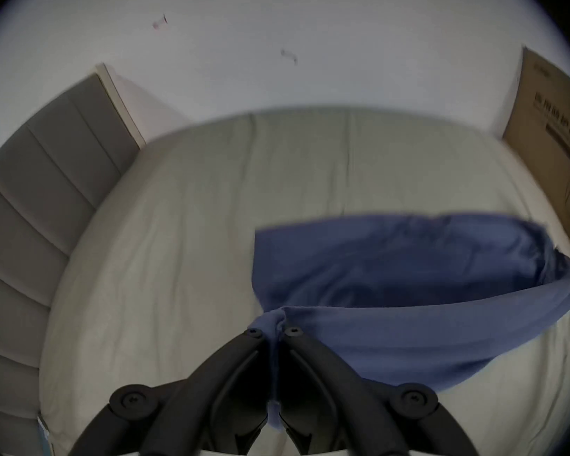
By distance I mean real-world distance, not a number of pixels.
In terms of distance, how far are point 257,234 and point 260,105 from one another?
1.604ft

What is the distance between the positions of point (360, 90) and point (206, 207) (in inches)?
21.99

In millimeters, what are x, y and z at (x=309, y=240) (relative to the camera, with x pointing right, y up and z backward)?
(29, -15, -233)

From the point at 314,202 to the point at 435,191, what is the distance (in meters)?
0.21

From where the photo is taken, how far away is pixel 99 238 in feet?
0.99

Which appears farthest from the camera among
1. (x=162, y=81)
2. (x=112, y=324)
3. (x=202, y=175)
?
(x=162, y=81)

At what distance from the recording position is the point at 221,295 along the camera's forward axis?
0.21 m

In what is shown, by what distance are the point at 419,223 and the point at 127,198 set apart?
1.840 feet

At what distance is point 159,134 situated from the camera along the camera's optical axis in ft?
1.89

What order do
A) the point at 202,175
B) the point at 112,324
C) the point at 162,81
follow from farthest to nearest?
1. the point at 162,81
2. the point at 202,175
3. the point at 112,324

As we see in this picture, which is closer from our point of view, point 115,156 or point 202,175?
point 202,175

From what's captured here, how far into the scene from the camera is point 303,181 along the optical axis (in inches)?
11.84

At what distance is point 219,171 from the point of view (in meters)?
0.35

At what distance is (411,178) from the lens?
285mm

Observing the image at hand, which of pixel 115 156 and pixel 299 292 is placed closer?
pixel 299 292

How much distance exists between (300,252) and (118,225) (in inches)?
14.48

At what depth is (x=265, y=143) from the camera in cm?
38.5

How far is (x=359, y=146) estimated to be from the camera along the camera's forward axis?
1.138 ft

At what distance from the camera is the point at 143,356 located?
0.17 meters

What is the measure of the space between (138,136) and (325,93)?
68.1 centimetres

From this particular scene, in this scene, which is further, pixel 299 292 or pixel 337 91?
pixel 337 91

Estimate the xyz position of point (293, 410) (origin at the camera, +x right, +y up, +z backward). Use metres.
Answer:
(0.006, -0.090, -0.071)

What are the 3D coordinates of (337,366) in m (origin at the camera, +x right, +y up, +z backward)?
(0.021, -0.052, -0.061)
